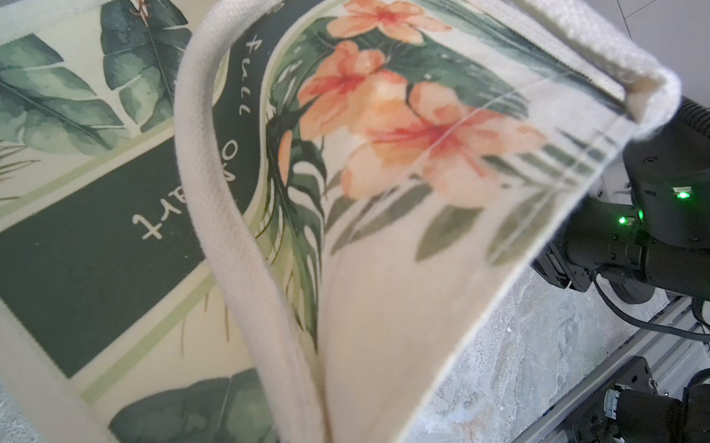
how far away is the point at x=13, y=97 from the camera in this shot
Give it in centimetres. Reply in plain English.
The point at x=13, y=97 sits about 18.8cm away.
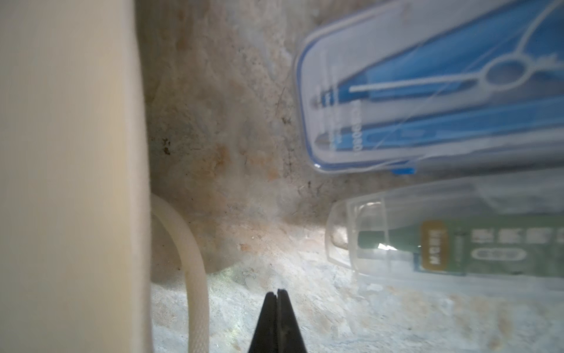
how far away is the point at x=335, y=24 from the camera in this shot
Give it in centimetres. Reply in plain English.
The point at x=335, y=24 sits about 7.9cm away.
